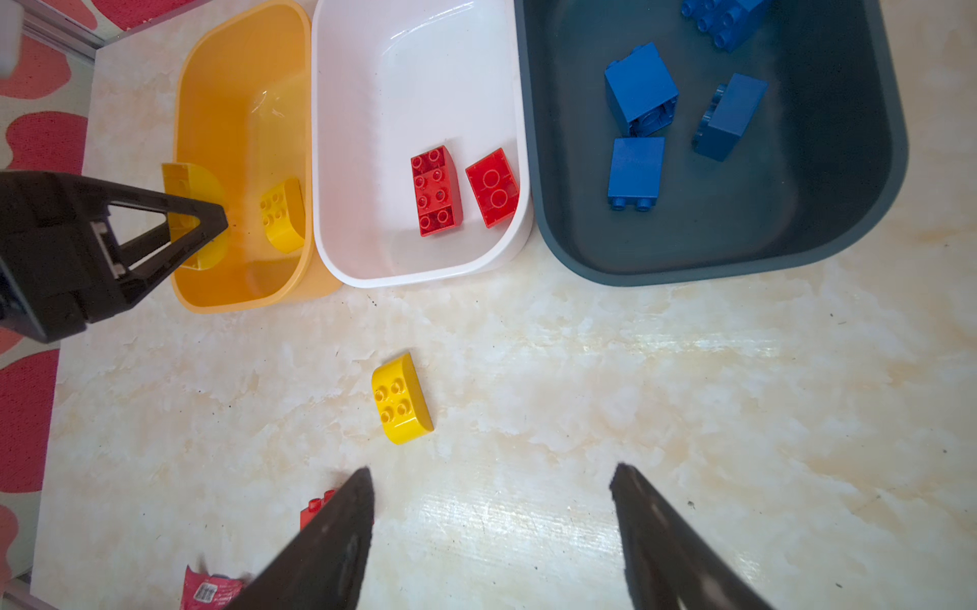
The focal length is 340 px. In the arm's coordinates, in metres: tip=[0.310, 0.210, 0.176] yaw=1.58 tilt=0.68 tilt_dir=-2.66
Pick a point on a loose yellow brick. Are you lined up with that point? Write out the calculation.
Loose yellow brick: at (402, 398)
Where the gripper would land, going straight down: (567, 395)
Error right in the picture ≈ -0.125 m
Error up in the picture ≈ -0.005 m
Picture right, in the arm's axes = (cos(yaw), sin(yaw)) = (cos(1.58), sin(1.58)) = (-0.009, 1.000)
Picture up, in the arm's axes = (-sin(yaw), cos(yaw)) = (-1.000, -0.009)
Move = error right * picture right + error up * picture up = -0.125 * (-0.009, 1.000) + (-0.005) * (-1.000, -0.009) = (0.006, -0.125) m
Goal = tip + move = (0.310, 0.210) + (0.006, -0.125) = (0.316, 0.085) m
Length of the move = sqrt(0.006^2 + (-0.125)^2) = 0.125 m
Lined up (within 0.02 m)? 0.125 >= 0.02, so no
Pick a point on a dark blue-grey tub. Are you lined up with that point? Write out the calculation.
Dark blue-grey tub: at (846, 221)
Where the gripper would land, going straight down: (567, 395)
Error right in the picture ≈ 0.138 m
Error up in the picture ≈ 0.087 m
Picture right, in the arm's axes = (cos(yaw), sin(yaw)) = (cos(1.58), sin(1.58)) = (-0.009, 1.000)
Picture up, in the arm's axes = (-sin(yaw), cos(yaw)) = (-1.000, -0.009)
Move = error right * picture right + error up * picture up = 0.138 * (-0.009, 1.000) + 0.087 * (-1.000, -0.009) = (-0.088, 0.137) m
Goal = tip + move = (0.310, 0.210) + (-0.088, 0.137) = (0.222, 0.347) m
Length of the move = sqrt((-0.088)^2 + 0.137^2) = 0.163 m
Lined up (within 0.02 m)? 0.163 >= 0.02, so no
